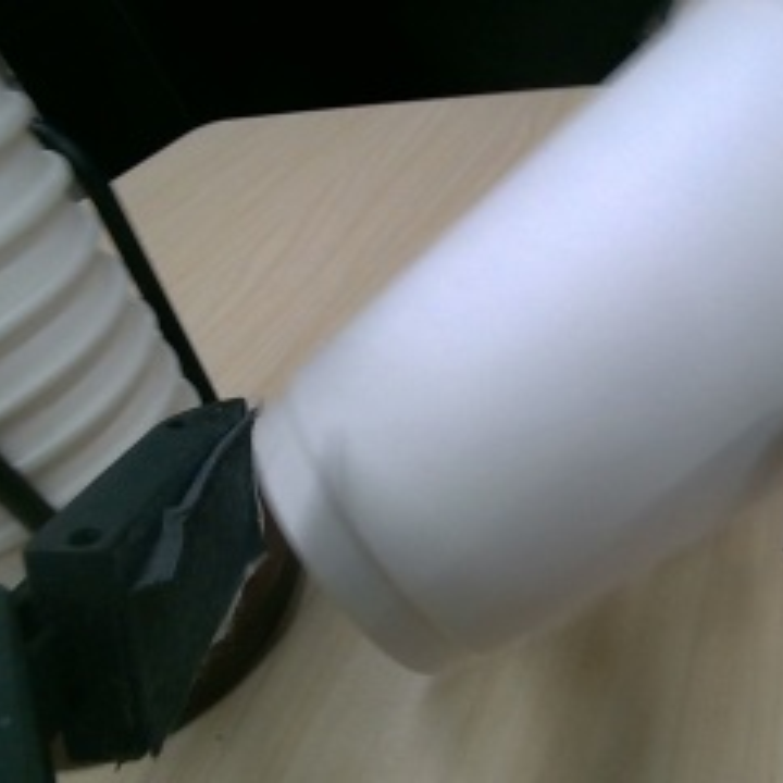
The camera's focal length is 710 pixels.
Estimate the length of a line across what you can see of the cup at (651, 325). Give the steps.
Physical size: about 7.0 cm
Edge pixels: (550, 142), (744, 493)
Size in the image = sqrt((744 - 550)^2 + (493 - 142)^2) = 401 px
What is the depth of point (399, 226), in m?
0.378
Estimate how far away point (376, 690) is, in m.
0.175
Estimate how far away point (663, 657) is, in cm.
16.6
